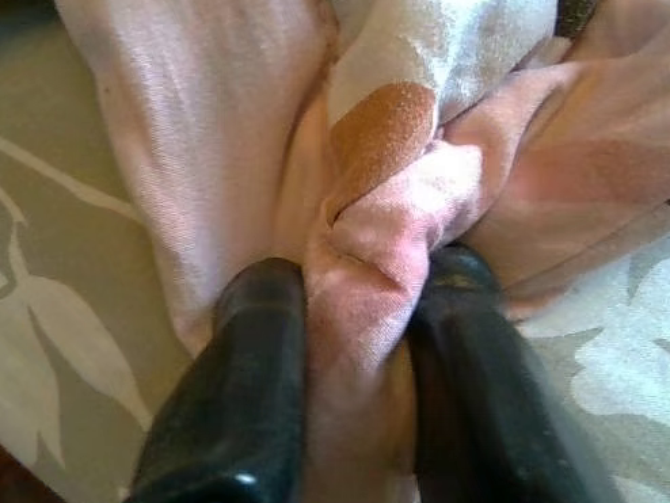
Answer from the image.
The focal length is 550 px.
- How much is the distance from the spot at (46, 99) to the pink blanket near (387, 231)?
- 3.0 inches
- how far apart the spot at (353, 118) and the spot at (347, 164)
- 0.3 inches
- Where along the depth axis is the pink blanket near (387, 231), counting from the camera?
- 2.9 inches
